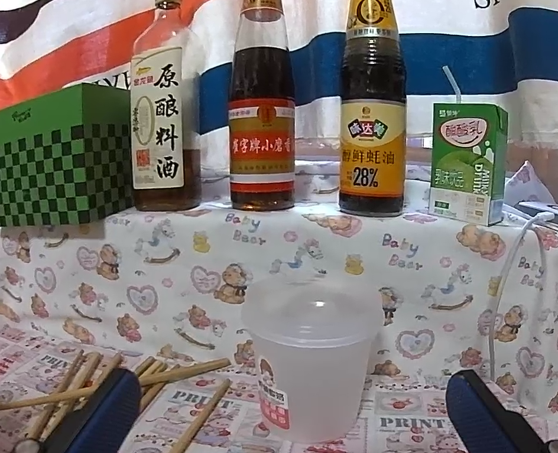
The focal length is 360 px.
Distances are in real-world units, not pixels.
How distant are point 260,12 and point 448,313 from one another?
327 millimetres

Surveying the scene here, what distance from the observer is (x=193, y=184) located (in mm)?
355

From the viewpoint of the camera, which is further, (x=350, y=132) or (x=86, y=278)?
(x=86, y=278)

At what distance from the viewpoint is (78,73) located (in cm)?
39.6

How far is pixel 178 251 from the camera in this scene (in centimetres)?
31.9

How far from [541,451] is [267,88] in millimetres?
319

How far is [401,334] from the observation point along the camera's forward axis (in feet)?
0.986

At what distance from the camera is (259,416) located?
0.841 ft

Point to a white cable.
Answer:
(500, 281)

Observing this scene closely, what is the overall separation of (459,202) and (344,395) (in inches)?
7.73

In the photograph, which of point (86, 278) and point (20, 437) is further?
point (86, 278)

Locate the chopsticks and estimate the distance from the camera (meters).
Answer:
(172,449), 0.213 meters

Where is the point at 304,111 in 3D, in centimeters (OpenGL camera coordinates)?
(2.5, 11.4, -34.7)

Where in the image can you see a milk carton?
(468, 163)

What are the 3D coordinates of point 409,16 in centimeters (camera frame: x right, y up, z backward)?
(12.5, 21.3, -30.0)

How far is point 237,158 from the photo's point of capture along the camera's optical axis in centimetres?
32.6

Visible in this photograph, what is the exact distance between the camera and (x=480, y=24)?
0.288 metres

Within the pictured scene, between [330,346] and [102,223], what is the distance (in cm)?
25.1

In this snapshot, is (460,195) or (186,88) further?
(186,88)

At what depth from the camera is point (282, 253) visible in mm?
304
